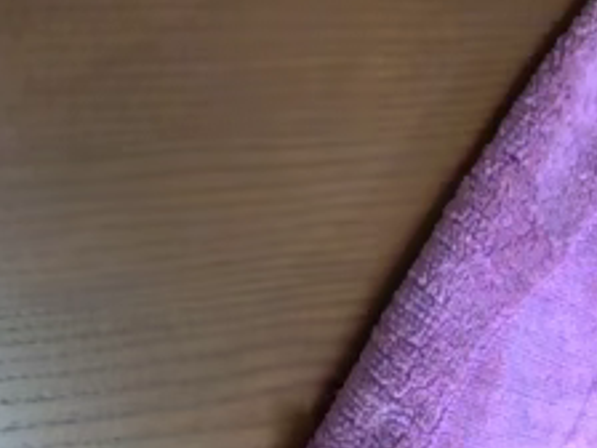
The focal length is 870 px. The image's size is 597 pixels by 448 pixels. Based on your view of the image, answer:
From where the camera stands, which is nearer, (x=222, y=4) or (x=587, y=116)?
(x=222, y=4)

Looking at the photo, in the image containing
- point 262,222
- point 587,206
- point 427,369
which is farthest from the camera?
point 587,206

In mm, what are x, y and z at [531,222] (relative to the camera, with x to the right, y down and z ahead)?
(75, 0, 292)

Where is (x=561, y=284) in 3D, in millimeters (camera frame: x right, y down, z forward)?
(90, 21, 310)

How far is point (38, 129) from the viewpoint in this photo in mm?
218

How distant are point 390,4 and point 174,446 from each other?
0.146 m

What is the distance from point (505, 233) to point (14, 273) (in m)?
0.155

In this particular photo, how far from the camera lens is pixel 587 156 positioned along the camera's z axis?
29.7 centimetres

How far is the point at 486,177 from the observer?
282 millimetres

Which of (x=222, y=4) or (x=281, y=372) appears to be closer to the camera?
(x=222, y=4)

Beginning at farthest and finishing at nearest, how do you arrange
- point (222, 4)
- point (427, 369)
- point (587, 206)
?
point (587, 206) → point (427, 369) → point (222, 4)

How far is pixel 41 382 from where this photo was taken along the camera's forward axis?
9.29 inches

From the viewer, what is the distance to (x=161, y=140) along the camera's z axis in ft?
0.770

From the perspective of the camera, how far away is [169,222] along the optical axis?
0.242 metres

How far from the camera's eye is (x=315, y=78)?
0.252 m

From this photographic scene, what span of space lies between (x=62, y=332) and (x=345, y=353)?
0.095 meters

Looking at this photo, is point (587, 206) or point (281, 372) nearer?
point (281, 372)

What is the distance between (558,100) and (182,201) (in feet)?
0.413

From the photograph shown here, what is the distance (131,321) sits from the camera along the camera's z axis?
24.4 centimetres

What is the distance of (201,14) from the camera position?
231 mm

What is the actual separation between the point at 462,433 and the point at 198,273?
0.384ft

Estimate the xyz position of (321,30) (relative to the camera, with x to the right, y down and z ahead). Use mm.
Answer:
(6, -54, 249)

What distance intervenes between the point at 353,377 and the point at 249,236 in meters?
0.061
